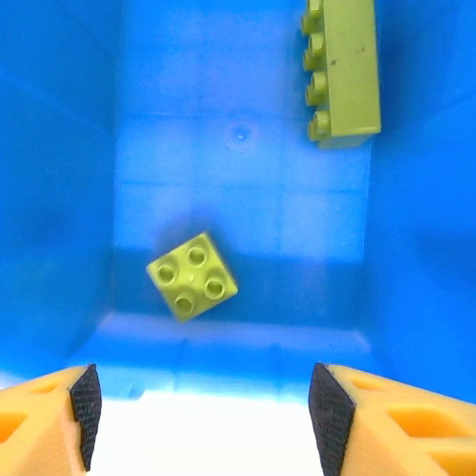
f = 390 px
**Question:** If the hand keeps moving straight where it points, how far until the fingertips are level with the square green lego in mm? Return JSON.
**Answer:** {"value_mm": 86}

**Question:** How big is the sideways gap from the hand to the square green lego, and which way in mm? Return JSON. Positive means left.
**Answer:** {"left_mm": 4}

